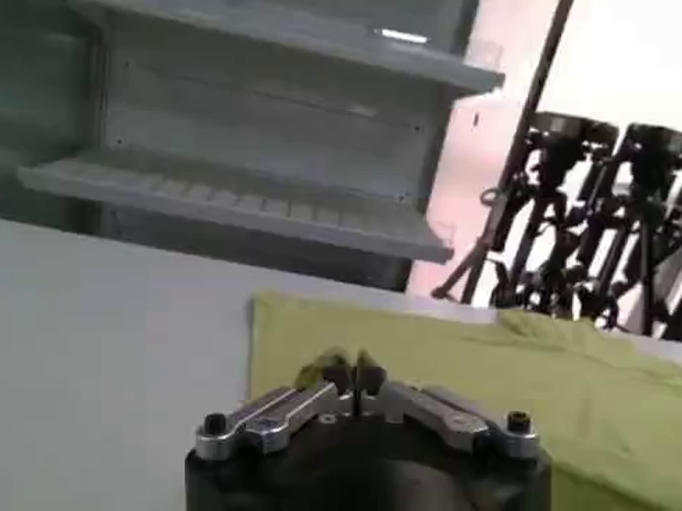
Estimate the distance from the camera to the spot at <534, 327>. Give it in cm. No need to be exact. Answer: 53 centimetres
Estimate the distance from the camera to the spot at <209, 281>. Give it in cm. No need to be exact. Answer: 46 centimetres
Estimate the distance from the camera to the spot at <89, 32>. Give it in cm. No need to be exact. Answer: 107 centimetres
Estimate the distance from the camera to the spot at <232, 99>. Give it in cm. No need to be exact. Answer: 119 centimetres
Estimate the distance from the camera to the spot at <638, 256>. Give it in cm. No need to be exact. Answer: 131 centimetres
Estimate the distance from the camera to the spot at <479, 361>. Give it in cm. No need to be exact. Answer: 43 centimetres
